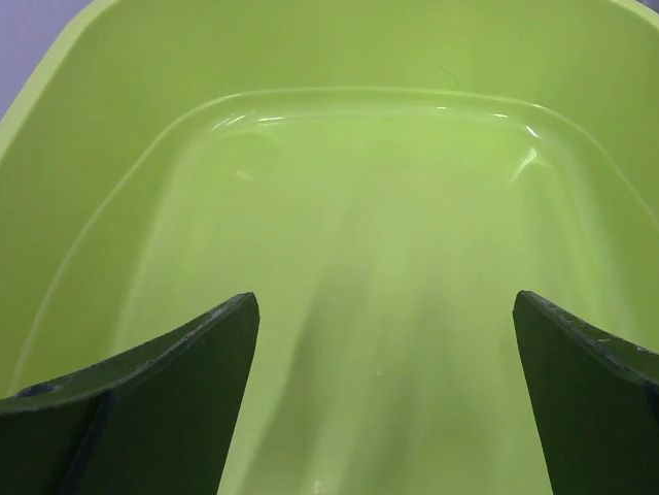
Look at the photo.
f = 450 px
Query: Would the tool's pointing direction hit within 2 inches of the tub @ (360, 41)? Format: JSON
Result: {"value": true}
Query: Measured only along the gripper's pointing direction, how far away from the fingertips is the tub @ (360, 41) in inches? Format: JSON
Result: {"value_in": 6.2}
